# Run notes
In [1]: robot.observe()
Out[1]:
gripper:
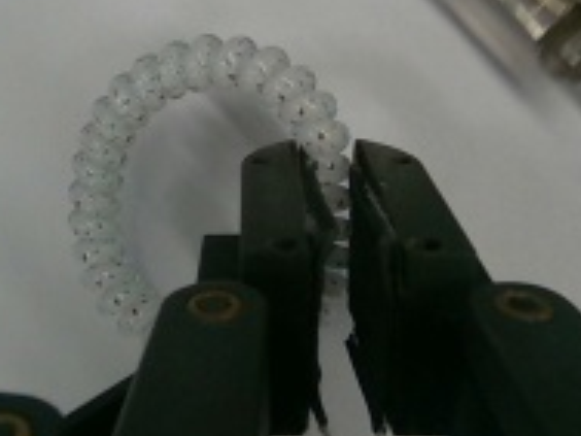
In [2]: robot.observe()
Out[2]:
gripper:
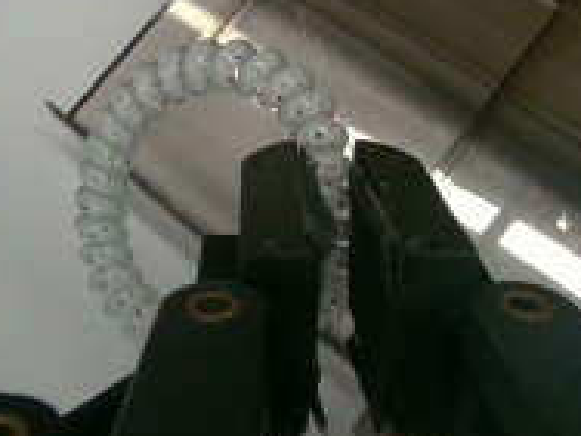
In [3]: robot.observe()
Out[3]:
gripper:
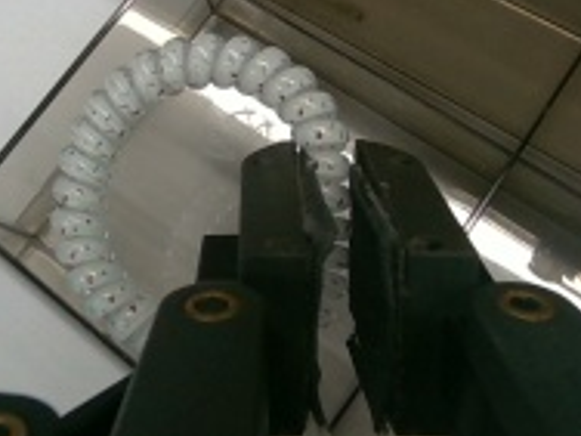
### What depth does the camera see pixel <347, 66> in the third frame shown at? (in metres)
Around 0.145 m.

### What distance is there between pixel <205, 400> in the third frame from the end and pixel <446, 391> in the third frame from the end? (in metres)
About 0.032 m.

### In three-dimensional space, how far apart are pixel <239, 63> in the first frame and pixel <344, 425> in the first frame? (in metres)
Roughly 0.076 m in a straight line.

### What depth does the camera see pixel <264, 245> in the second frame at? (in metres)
0.078 m.

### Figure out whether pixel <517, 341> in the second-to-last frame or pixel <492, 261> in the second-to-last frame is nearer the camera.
Pixel <517, 341> in the second-to-last frame is the nearer one.

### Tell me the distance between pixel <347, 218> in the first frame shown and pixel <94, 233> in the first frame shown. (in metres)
It's about 0.041 m.

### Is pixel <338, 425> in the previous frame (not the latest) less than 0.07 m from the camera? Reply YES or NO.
NO

